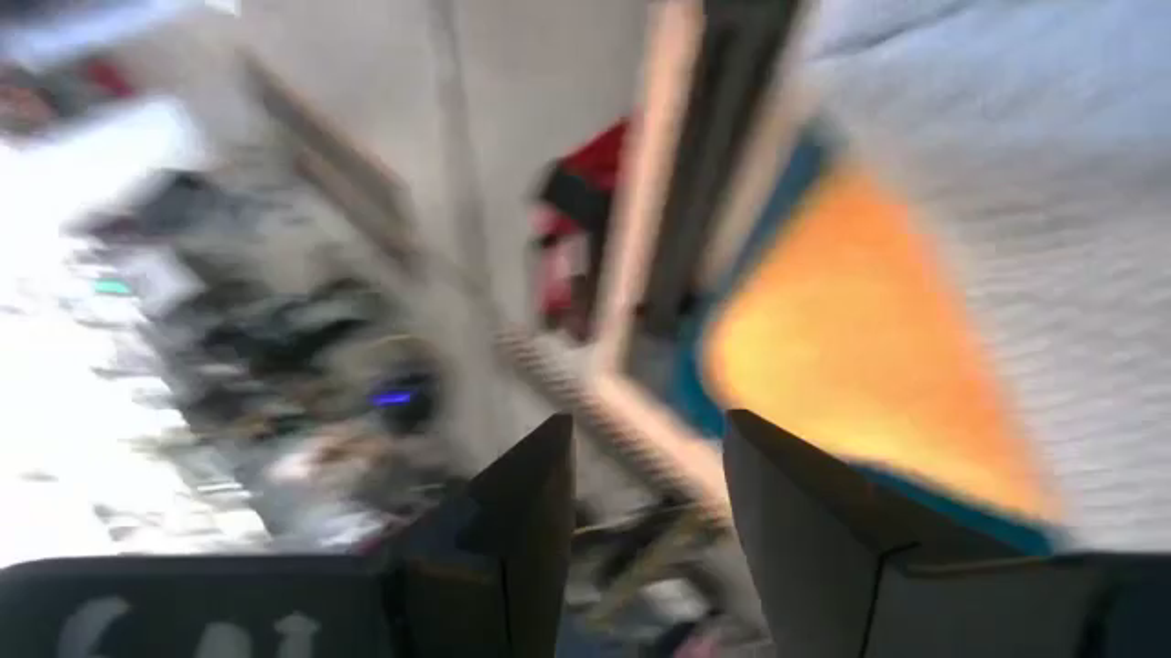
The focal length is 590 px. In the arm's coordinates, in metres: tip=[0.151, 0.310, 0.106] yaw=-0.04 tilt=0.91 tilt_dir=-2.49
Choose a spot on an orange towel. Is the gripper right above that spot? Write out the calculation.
Orange towel: at (860, 348)
Spot straight below the gripper: (813, 282)
Error right in the picture ≈ 0.015 m
Error up in the picture ≈ -0.008 m
Picture right, in the arm's axes = (cos(yaw), sin(yaw)) = (cos(-0.04), sin(-0.04)) = (0.999, -0.040)
Picture up, in the arm's axes = (-sin(yaw), cos(yaw)) = (0.040, 0.999)
Move = error right × picture right + error up × picture up = 0.015 × (0.999, -0.040) + (-0.008) × (0.040, 0.999) = (0.015, -0.009) m
Goal = tip + move = (0.151, 0.310) + (0.015, -0.009) = (0.166, 0.301) m
Length of the move = √(0.015² + (-0.009)²) = 0.017 m
Lined up (within 0.02 m)? 0.017 < 0.02, so yes
